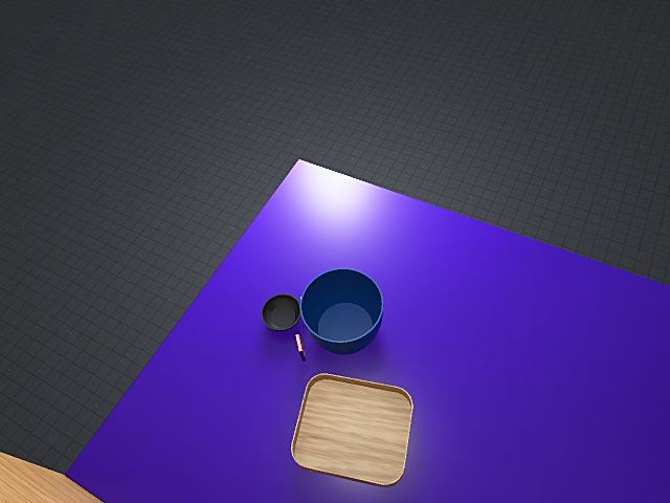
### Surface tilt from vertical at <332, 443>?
90°.

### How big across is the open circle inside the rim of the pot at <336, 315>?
15.9 cm.

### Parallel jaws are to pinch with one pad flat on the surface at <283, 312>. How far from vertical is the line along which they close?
0°.

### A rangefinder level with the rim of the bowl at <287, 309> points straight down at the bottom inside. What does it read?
2.2 cm.

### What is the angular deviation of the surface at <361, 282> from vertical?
4°.

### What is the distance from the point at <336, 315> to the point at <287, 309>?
11.0 cm.

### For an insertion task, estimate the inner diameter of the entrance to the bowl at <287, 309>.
8.2 cm.

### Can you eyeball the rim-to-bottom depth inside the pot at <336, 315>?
10.8 cm.

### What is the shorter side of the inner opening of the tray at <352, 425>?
17.4 cm.

